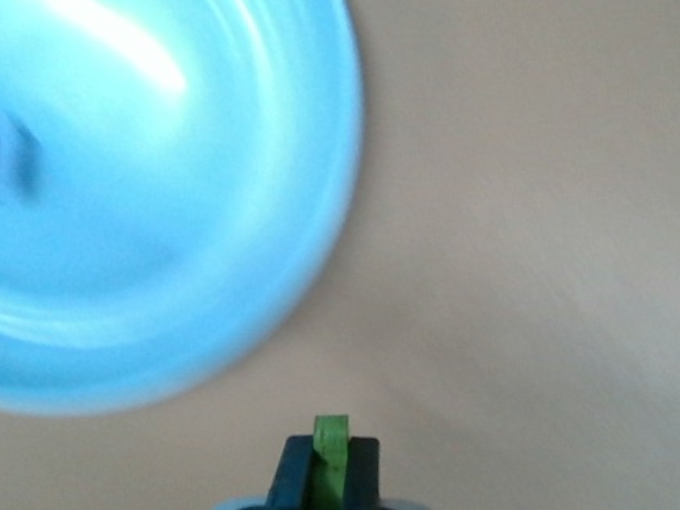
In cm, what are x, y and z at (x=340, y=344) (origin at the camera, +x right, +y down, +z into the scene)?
(0.0, 3.3, 23.3)

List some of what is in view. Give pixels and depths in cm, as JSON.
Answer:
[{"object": "blue plate", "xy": [88, 140], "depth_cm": 21.6}, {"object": "thin green letter", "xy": [328, 434], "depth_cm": 15.5}]

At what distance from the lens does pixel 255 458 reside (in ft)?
0.784

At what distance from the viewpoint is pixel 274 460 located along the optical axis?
0.785 feet

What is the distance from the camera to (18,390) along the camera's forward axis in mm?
211

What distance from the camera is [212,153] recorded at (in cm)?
21.6

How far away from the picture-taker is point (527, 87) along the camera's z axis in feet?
0.721

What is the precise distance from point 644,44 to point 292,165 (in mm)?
132

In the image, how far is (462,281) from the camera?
23.0cm

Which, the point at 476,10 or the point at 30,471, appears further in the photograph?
the point at 30,471

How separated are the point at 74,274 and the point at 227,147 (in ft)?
0.227

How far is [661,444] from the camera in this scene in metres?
0.241

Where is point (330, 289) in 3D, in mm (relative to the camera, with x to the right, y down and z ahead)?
(-3, 12, 229)

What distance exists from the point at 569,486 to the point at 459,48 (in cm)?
17.2

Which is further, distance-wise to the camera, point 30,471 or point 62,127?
point 30,471

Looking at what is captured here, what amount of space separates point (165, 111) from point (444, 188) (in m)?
0.099

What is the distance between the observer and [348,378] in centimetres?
23.5
